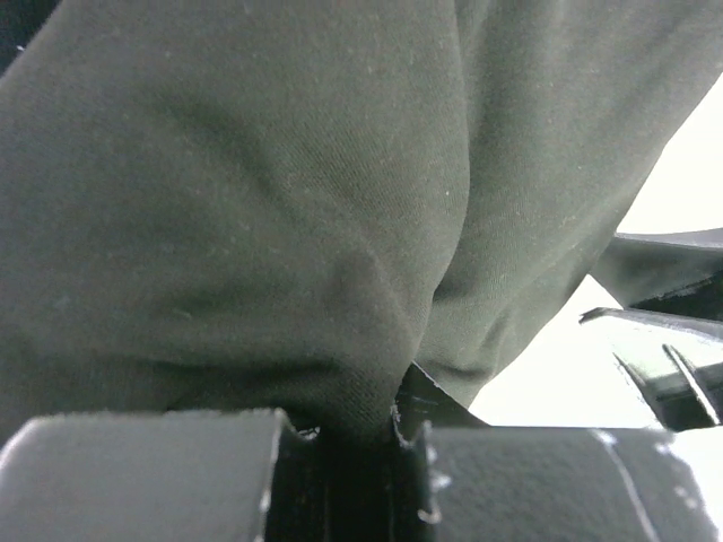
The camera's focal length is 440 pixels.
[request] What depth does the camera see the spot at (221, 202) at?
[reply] ~87 mm
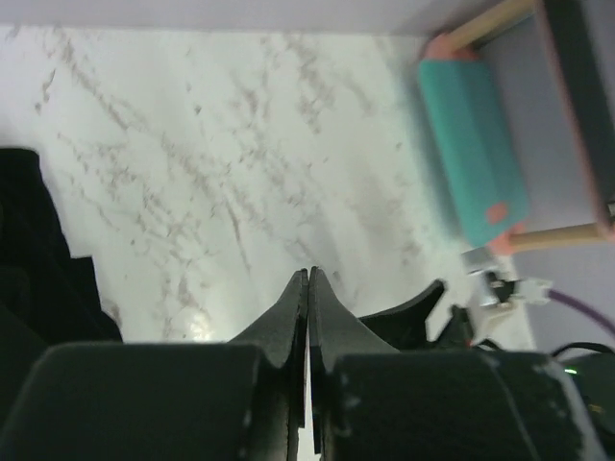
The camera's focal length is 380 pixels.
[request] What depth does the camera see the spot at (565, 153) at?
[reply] ~655 mm
